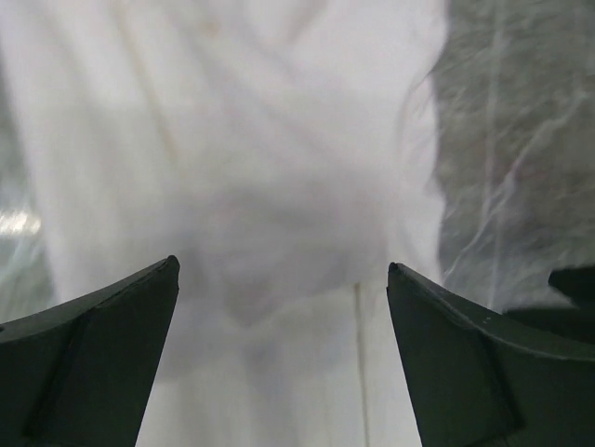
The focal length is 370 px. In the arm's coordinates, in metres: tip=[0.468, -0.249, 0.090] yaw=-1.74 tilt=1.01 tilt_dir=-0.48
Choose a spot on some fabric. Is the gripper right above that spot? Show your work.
Fabric: pixel (246, 139)
Spot straight below the gripper: (234, 261)
Gap right in the image ≈ 0.006 m
Gap up in the image ≈ 0.072 m
Image right, in the arm's axes = (cos(yaw), sin(yaw)) = (cos(-1.74), sin(-1.74)) = (-0.168, -0.986)
Image up, in the arm's axes = (-sin(yaw), cos(yaw)) = (0.986, -0.168)
Move = gap right × image right + gap up × image up = 0.006 × (-0.168, -0.986) + 0.072 × (0.986, -0.168) = (0.070, -0.018) m
Target = tip + move = (0.468, -0.249) + (0.070, -0.018) = (0.538, -0.267) m
Length of the move = √(0.070² + (-0.018)²) = 0.072 m
Lined up (within 0.02 m)? 0.072 ≥ 0.02, so no
